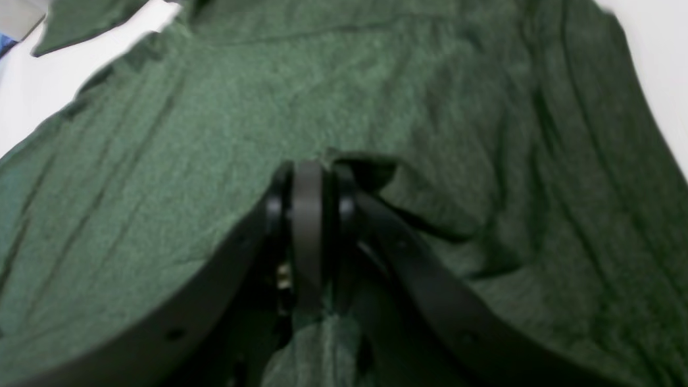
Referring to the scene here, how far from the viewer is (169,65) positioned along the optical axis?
0.326m

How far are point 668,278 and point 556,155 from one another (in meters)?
0.058

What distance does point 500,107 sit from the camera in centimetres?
16.7

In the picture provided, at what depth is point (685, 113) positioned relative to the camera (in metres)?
0.136

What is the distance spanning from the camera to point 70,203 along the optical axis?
0.333 m

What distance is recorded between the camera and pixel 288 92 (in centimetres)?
23.9

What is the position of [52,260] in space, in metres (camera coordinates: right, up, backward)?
(-0.260, -0.060, -0.315)

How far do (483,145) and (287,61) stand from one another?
0.150m

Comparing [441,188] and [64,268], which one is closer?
[441,188]

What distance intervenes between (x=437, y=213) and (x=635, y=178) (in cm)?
7.4

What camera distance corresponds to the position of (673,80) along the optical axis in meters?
0.141

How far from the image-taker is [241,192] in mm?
227

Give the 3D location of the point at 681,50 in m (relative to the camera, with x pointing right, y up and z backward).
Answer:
(0.133, 0.056, -0.143)

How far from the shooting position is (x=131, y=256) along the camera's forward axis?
263 millimetres

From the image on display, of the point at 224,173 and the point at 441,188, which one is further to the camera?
the point at 224,173

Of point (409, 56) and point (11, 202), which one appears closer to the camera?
point (409, 56)

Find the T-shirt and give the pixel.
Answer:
[185,134]

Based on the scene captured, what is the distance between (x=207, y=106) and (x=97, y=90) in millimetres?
197
